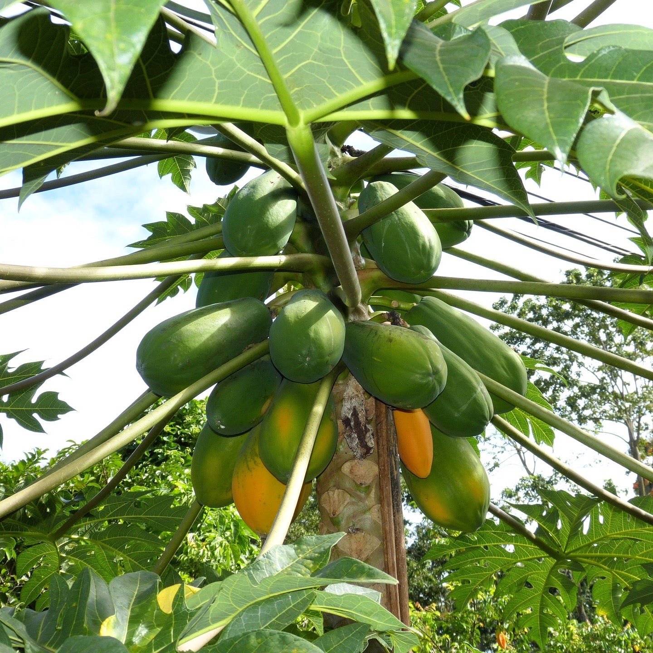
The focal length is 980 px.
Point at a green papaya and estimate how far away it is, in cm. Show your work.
Position in the image: (198, 343)
Endpoints: (138, 372), (266, 307)
Span in the image = √((266 − 138)² + (372 − 307)²) = 144 px
Actual span ≈ 21.6 cm
Depth = focal length × actual span ÷ span in the image = 980 × 21.6 ÷ 144 = 147.0 cm
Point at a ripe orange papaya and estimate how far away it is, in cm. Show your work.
Position in the image: (452, 486)
Endpoints: (434, 427), (464, 531)
Span in the image = √((464 − 434)² + (531 − 427)²) = 108 px
Actual span ≈ 17.1 cm
Depth = focal length × actual span ÷ span in the image = 980 × 17.1 ÷ 108 = 155.2 cm
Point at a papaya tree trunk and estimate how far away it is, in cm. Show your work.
Position in the image: (366, 491)
Endpoints: (348, 375), (406, 624)
Span in the image = √((406 − 348)² + (624 − 375)²) = 256 px
Actual span ≈ 40.5 cm
Depth = focal length × actual span ÷ span in the image = 980 × 40.5 ÷ 256 = 155.0 cm
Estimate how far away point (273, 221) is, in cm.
154.2
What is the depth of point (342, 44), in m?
1.123
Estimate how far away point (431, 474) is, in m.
1.546
